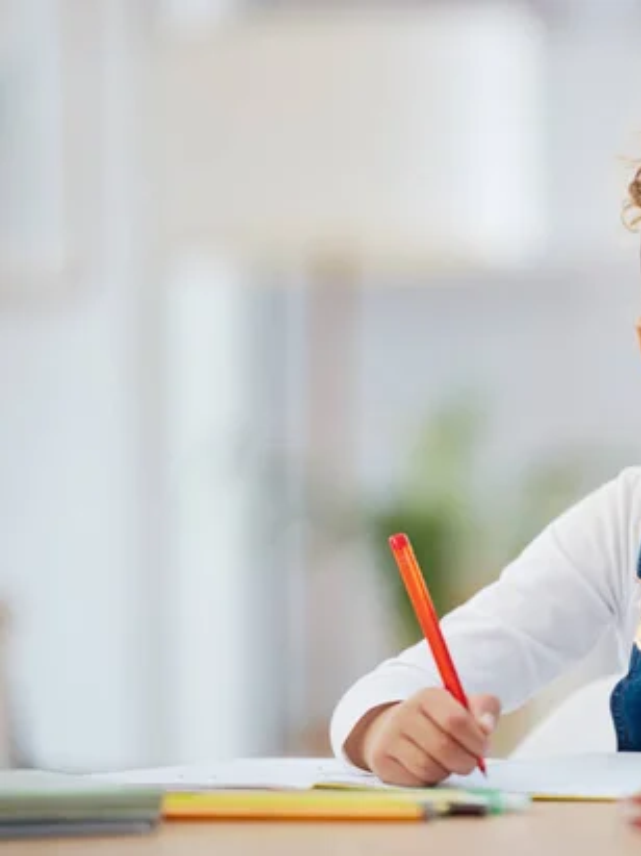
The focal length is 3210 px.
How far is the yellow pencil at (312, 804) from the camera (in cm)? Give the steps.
Edges: (161, 803), (426, 806)
Real span across the line of sight ≈ 11.7 cm
Span in pixels = √((426 − 161)² + (806 − 803)²) = 265 px
Depth = focal length × real span ÷ span in pixels = 3210 × 11.7 ÷ 265 = 141.7 cm
